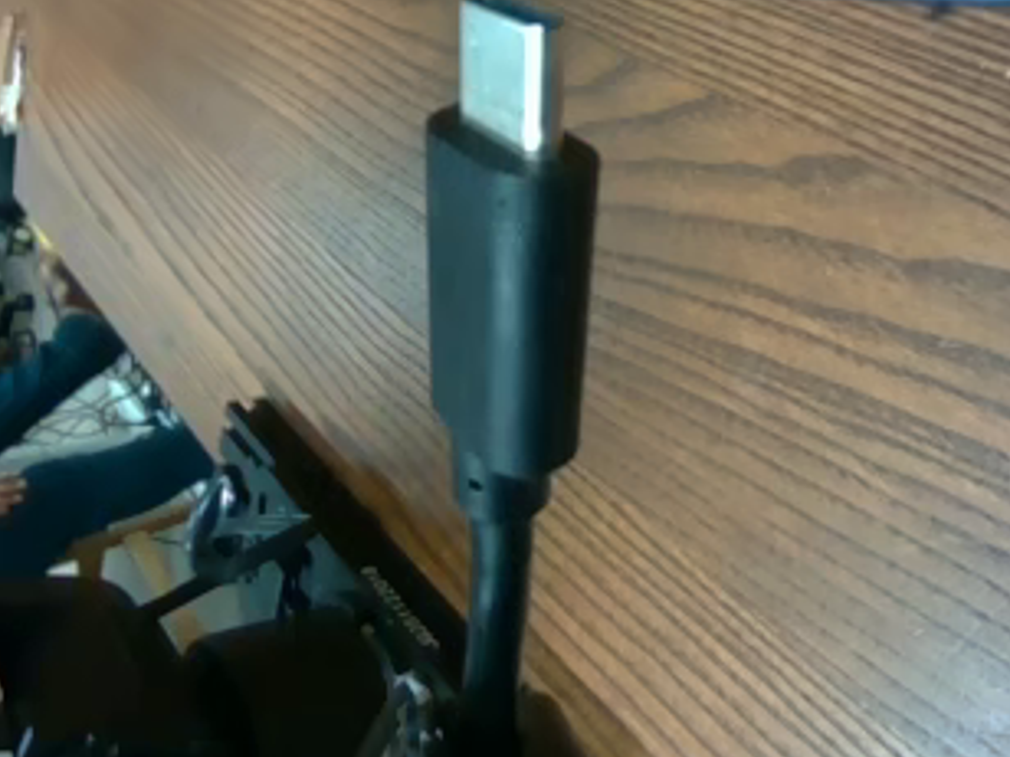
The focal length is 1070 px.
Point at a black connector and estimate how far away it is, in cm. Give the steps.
Position in the image: (506, 168)
Opposite edges: (513, 4), (513, 738)
Apparent size = 738 − 4 = 734 px
Real size ≈ 5.5 cm
Depth = focal length × real size / apparent size = 1070 × 5.5 / 734 = 8.0 cm
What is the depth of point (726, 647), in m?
0.29
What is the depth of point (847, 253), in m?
0.26
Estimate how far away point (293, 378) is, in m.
0.47
